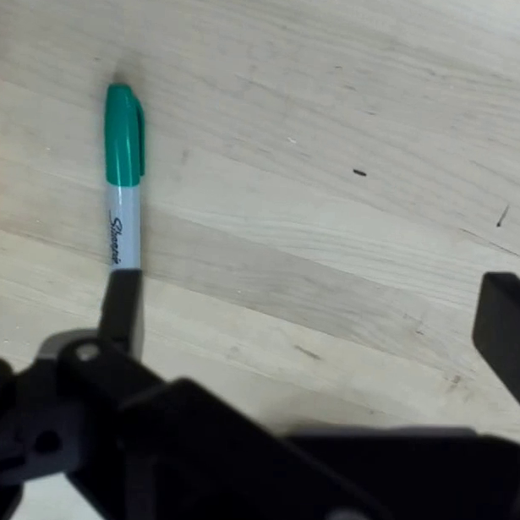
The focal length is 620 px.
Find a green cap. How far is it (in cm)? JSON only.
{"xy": [126, 124], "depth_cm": 31.4}
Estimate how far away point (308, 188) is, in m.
0.344
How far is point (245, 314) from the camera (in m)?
0.377
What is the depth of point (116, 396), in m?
0.099
